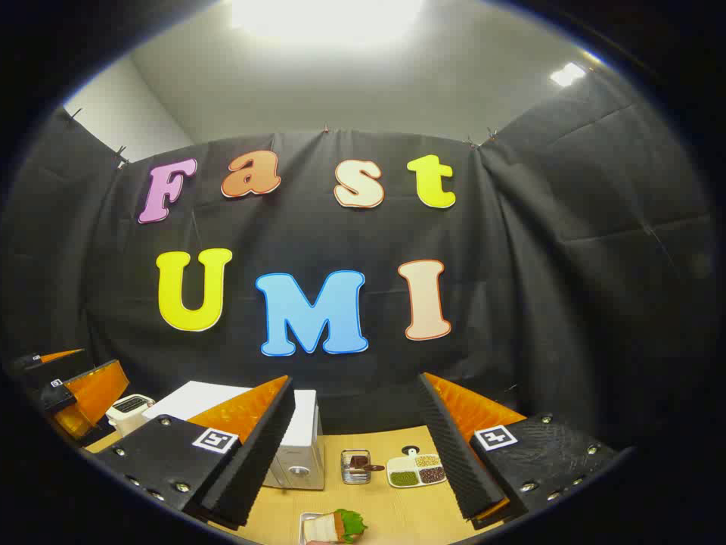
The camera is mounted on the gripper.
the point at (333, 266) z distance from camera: 78.7 centimetres
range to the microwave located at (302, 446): 33.5 centimetres
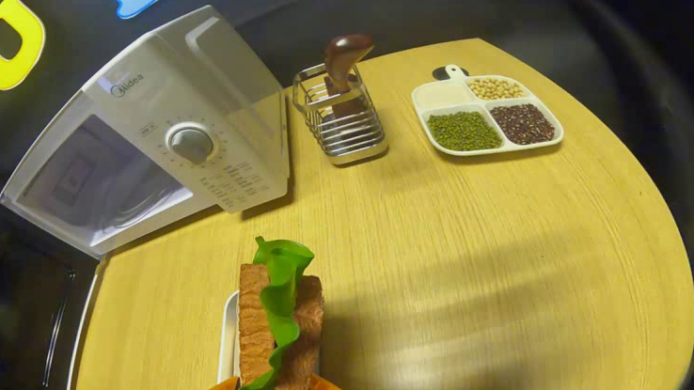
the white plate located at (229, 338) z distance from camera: 24.7 centimetres
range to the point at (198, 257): 34.2 centimetres
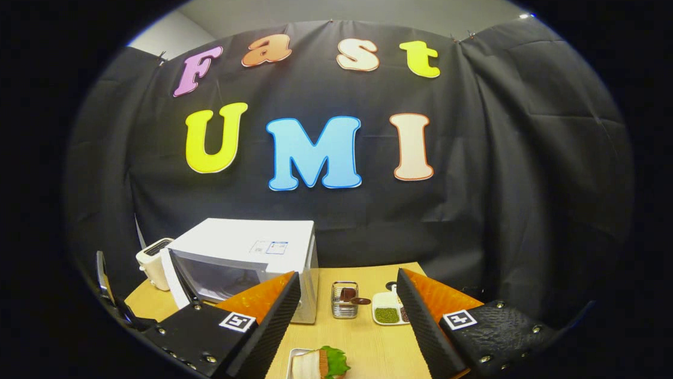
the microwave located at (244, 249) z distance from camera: 41.7 centimetres
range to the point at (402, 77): 66.5 centimetres
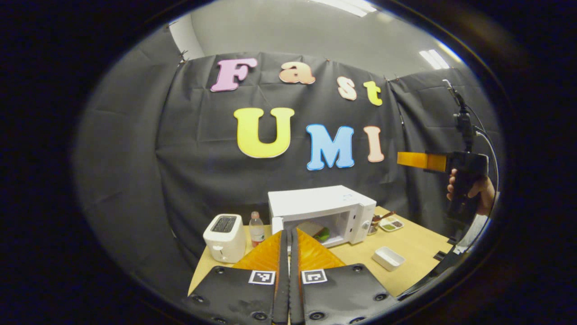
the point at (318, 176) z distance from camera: 90.2 centimetres
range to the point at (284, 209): 48.8 centimetres
